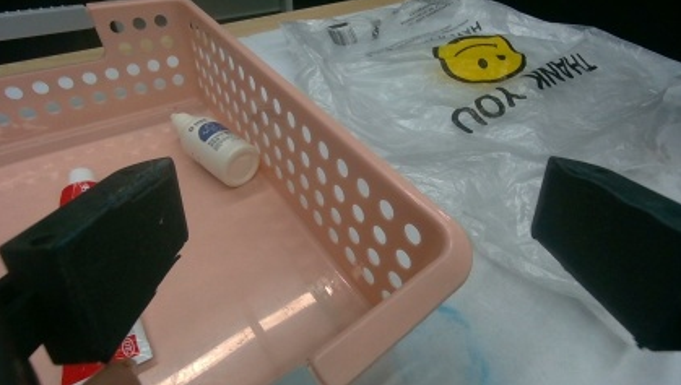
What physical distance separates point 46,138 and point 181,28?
13.0 centimetres

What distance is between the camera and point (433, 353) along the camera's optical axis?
6.75 inches

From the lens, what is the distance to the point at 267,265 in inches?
7.82

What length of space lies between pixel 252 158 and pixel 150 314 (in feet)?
0.35

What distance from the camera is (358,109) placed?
1.028 ft

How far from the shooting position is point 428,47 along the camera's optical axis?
414 mm

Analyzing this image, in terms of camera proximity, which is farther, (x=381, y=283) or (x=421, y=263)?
(x=381, y=283)

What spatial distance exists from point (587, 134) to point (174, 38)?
359 mm

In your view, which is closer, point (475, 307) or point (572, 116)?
point (475, 307)

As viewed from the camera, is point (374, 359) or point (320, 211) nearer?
point (374, 359)

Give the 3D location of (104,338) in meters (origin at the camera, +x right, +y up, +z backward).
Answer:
(-0.040, -0.025, -0.059)

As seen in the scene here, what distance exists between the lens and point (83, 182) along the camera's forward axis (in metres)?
0.21

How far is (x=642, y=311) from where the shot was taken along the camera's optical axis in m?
0.06

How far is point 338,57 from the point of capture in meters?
0.38

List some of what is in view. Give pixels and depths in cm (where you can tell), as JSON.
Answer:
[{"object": "pink perforated basket", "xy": [379, 233], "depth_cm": 15.2}, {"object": "clear plastic bag", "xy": [452, 151]}, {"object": "small white bottle", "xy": [215, 148], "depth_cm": 22.4}, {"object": "red-and-white tube", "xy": [78, 184]}]

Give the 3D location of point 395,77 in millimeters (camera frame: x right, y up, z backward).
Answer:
(56, 118, -360)

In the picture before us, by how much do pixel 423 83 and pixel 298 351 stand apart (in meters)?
0.28

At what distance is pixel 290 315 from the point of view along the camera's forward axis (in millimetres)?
179
